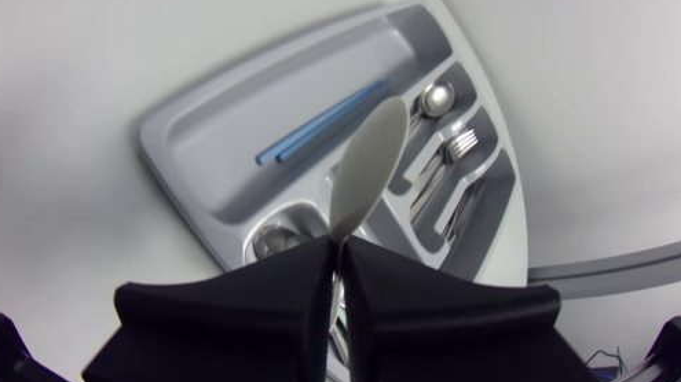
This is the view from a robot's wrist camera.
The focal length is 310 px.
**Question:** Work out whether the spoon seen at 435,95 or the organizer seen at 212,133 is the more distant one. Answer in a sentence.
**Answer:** Of the pair the spoon seen at 435,95 and the organizer seen at 212,133, the one farther out is the spoon.

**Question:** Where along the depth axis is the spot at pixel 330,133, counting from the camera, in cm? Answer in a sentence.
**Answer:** The spot at pixel 330,133 is at a depth of 26.5 cm.

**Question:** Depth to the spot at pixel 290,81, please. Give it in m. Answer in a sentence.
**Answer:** In camera coordinates, the spot at pixel 290,81 has a depth of 0.255 m.

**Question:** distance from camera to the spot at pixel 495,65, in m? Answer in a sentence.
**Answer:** The distance from the camera to the spot at pixel 495,65 is 0.547 m.

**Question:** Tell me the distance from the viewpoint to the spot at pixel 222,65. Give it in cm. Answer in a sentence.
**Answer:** Seen from the camera, the spot at pixel 222,65 lies at a depth of 21.8 cm.

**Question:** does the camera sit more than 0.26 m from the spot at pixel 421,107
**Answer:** Yes.

